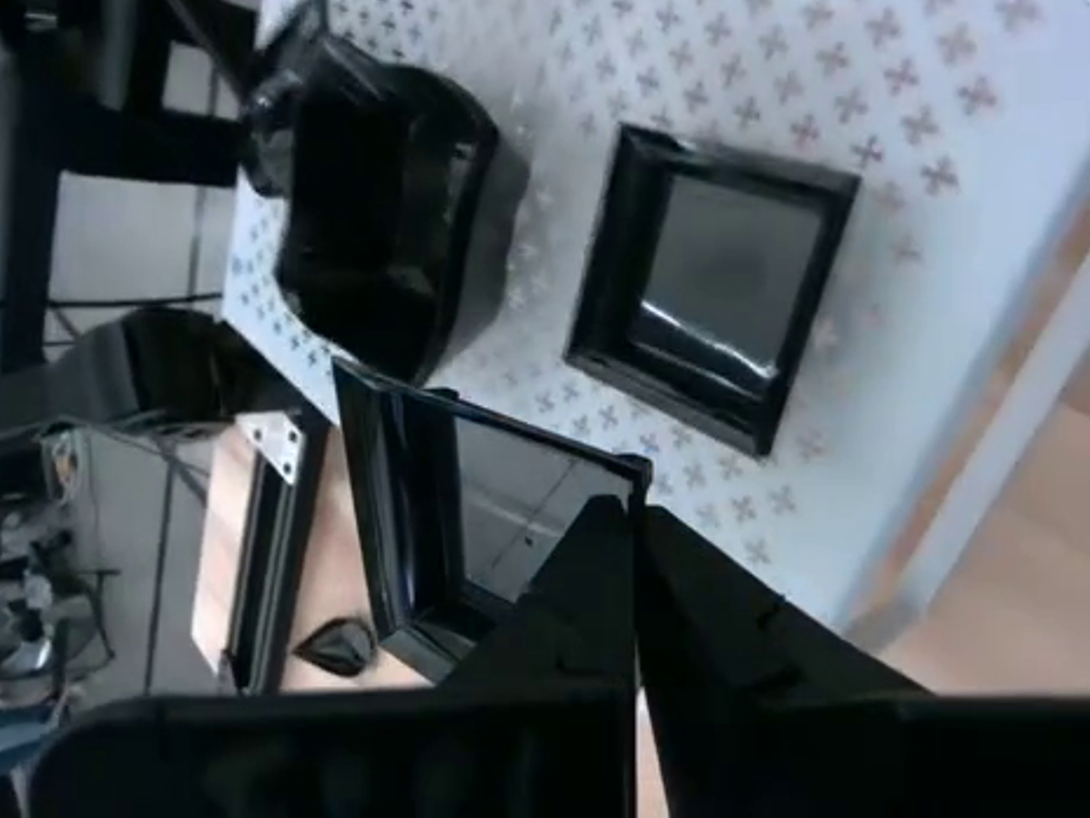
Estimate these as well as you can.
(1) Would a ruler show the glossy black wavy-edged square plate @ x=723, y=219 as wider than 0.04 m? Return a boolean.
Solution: true
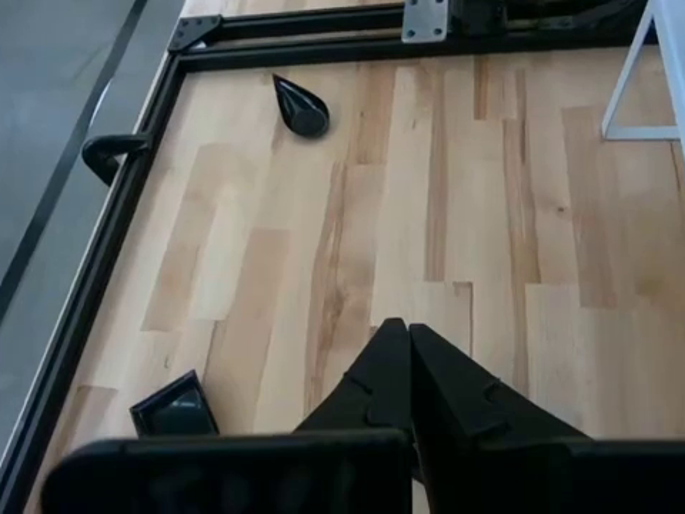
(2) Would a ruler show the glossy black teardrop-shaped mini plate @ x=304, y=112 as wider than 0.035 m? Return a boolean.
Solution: true
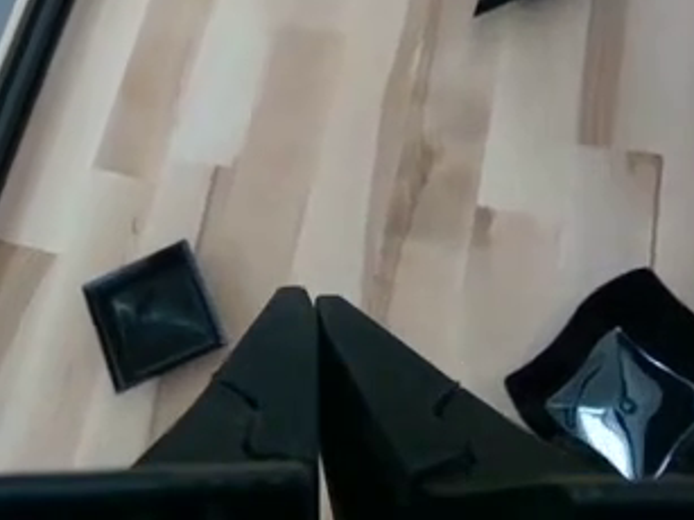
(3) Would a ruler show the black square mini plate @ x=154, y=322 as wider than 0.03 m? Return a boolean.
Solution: true
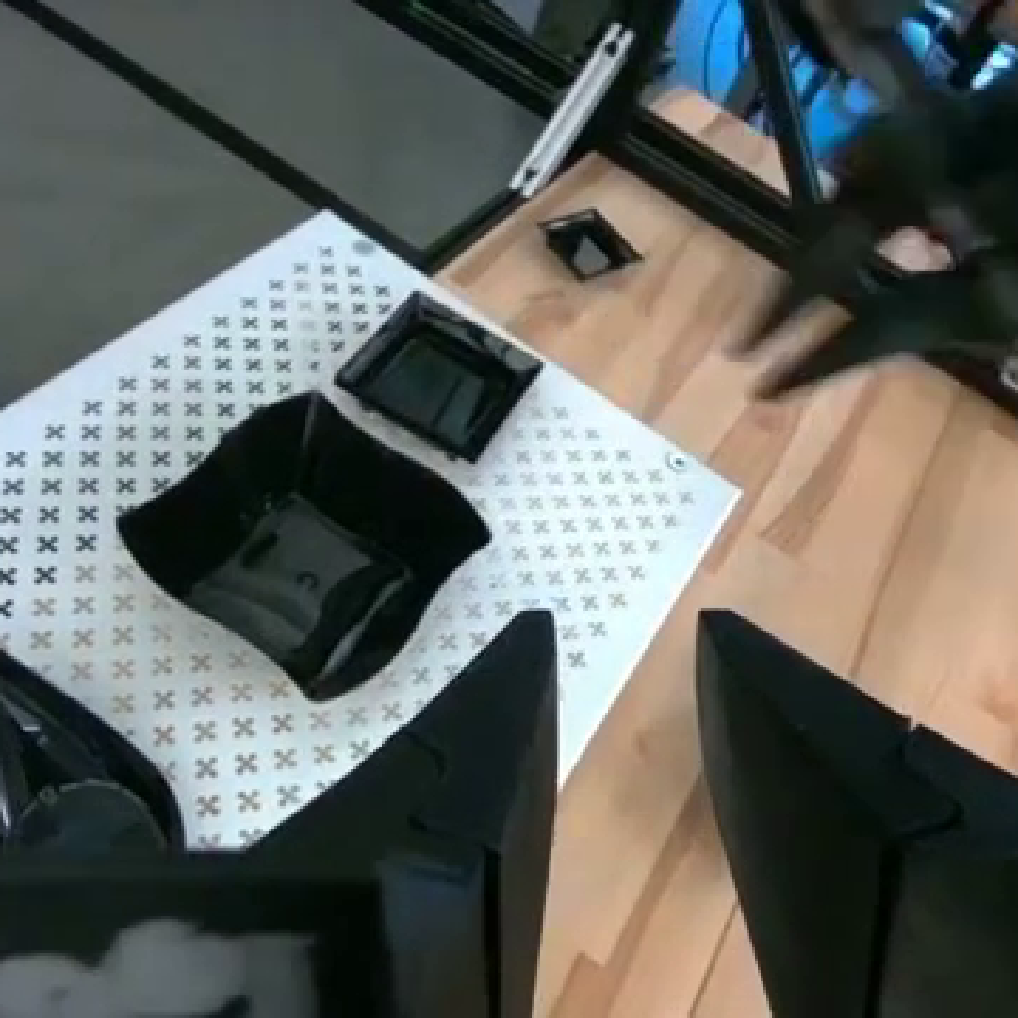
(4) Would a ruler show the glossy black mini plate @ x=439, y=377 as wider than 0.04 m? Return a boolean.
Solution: true
